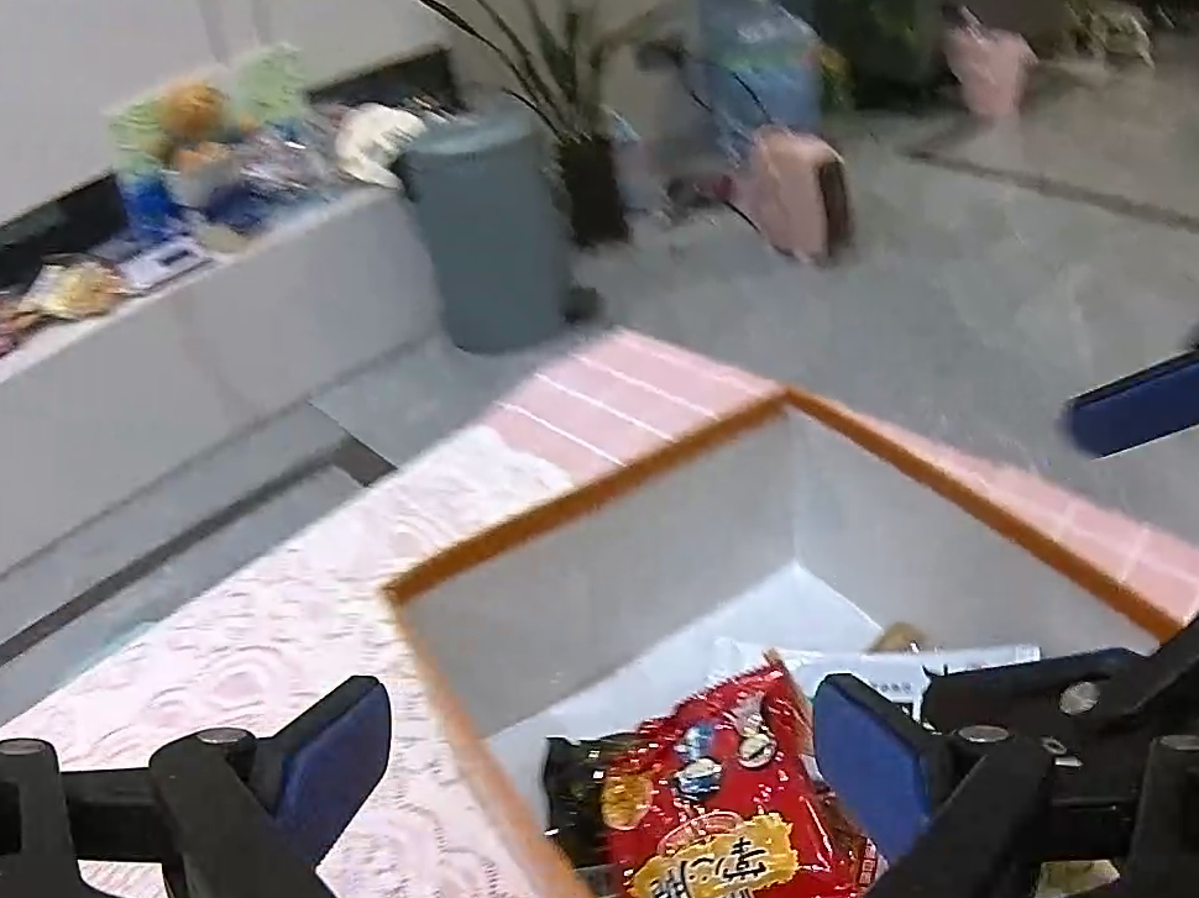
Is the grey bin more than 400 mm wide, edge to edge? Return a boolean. false
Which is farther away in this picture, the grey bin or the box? Of the grey bin and the box, the more remote from the camera is the grey bin.
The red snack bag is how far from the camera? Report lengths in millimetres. Relative to the camera, the red snack bag sits at a depth of 292 mm.
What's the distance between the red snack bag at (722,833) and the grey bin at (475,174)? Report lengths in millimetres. Between the red snack bag at (722,833) and the grey bin at (475,174), the distance is 1300 mm.
